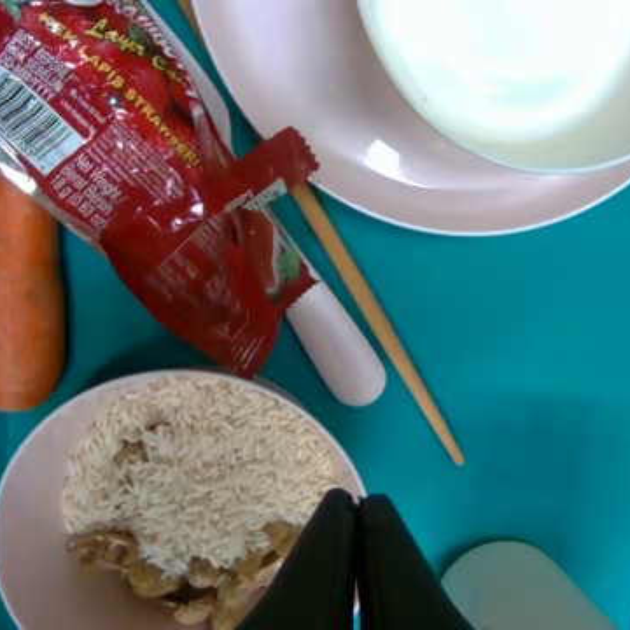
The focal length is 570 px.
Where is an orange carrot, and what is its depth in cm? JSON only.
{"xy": [16, 307], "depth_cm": 18.3}
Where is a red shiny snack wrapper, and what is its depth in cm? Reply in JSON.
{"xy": [83, 112], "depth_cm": 17.2}
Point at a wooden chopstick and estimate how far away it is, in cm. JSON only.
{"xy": [308, 202], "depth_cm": 20.3}
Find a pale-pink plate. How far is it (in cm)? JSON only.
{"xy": [300, 69], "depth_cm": 19.1}
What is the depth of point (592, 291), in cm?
22.4
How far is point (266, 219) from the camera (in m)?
0.183
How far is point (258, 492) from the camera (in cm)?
20.7
